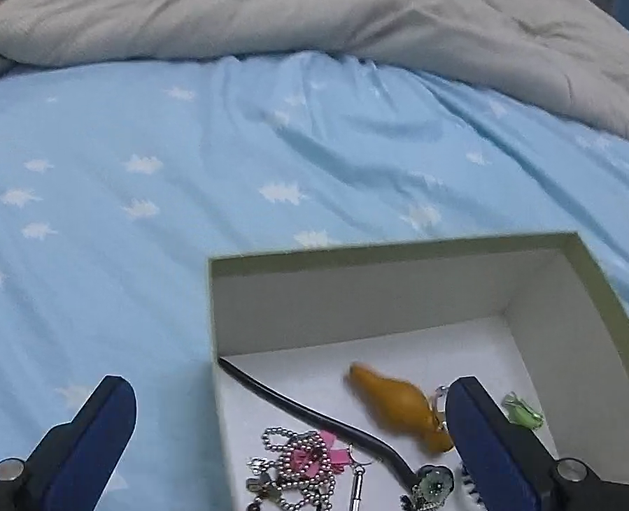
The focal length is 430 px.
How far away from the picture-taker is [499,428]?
3.40 inches

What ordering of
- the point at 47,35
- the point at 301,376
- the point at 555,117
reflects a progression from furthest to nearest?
the point at 555,117 > the point at 47,35 > the point at 301,376

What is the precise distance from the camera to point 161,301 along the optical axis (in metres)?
0.293

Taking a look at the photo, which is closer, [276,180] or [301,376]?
[301,376]

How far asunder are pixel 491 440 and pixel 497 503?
15 mm

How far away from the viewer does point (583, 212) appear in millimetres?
445

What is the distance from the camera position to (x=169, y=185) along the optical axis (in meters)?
0.365

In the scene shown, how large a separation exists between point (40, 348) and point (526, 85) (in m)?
0.703

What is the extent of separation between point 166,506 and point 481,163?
17.86 inches

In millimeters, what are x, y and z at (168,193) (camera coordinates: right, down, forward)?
(-127, -54, 359)

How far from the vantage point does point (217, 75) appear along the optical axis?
497 millimetres

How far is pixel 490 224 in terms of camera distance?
1.293ft

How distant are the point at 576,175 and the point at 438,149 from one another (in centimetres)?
21.6

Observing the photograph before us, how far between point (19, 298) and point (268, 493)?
8.86 inches

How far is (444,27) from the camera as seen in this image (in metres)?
0.540

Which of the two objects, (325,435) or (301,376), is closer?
(325,435)

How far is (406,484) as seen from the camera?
0.240 m

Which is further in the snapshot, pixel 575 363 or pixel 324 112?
pixel 324 112

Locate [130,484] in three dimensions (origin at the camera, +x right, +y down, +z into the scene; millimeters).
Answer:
(-105, 133, 209)

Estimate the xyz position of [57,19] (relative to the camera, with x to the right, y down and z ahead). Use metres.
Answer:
(-0.346, -0.327, 0.447)

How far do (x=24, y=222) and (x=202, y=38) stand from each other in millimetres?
333

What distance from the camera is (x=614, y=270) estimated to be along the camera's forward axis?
15.26 inches

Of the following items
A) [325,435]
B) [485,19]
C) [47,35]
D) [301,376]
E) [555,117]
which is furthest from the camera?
[485,19]
